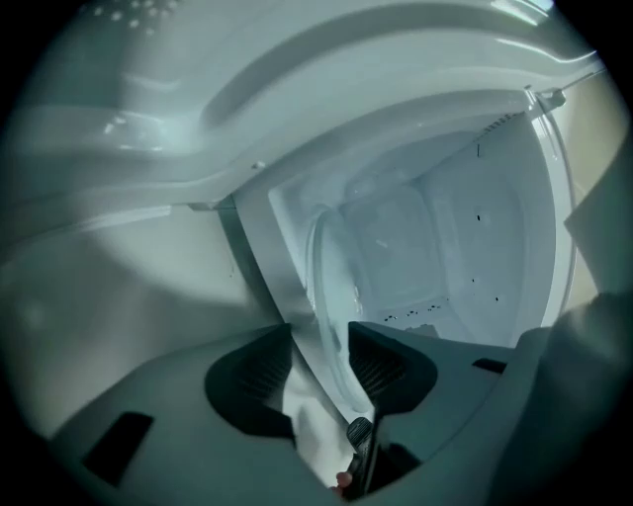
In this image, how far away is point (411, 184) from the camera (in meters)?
0.267

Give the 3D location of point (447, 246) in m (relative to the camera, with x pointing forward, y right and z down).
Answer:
(0.252, 0.267, -0.008)

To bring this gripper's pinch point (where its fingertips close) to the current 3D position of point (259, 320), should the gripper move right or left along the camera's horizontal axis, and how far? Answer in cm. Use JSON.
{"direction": "left", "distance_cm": 5.4}

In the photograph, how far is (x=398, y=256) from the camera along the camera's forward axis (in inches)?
12.22

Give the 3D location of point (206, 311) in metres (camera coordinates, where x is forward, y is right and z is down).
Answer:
(0.075, -0.068, 0.038)

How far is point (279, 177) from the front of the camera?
0.078 meters

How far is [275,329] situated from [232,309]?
0.111 feet

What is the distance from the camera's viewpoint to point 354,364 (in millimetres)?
85

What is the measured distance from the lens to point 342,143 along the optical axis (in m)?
0.065

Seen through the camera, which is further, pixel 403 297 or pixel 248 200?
pixel 403 297

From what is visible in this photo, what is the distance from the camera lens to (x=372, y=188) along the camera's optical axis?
26.4cm

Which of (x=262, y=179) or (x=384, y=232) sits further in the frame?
(x=384, y=232)

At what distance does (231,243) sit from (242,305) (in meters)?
0.048

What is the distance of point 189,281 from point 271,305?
6.9 centimetres

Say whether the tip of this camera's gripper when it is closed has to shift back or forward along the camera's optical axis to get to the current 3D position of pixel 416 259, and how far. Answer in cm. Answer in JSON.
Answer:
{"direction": "forward", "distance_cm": 18.8}

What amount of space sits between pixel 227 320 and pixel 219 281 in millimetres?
27

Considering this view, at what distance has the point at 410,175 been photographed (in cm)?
23.5

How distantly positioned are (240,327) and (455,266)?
373 mm

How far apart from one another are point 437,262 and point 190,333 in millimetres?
404

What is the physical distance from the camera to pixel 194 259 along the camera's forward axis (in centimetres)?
7.7

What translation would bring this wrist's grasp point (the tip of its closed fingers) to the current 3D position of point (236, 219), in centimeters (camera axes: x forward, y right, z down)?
(0.5, -7.6, -7.9)

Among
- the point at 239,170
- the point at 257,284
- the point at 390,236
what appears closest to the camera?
the point at 239,170

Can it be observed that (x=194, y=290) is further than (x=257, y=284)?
No

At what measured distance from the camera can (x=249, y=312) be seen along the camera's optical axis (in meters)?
0.102

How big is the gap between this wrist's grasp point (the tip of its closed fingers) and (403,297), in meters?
0.293

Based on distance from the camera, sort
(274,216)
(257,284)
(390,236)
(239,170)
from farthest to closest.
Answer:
1. (390,236)
2. (257,284)
3. (274,216)
4. (239,170)

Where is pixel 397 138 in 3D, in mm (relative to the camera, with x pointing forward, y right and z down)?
(65, 43, -62)
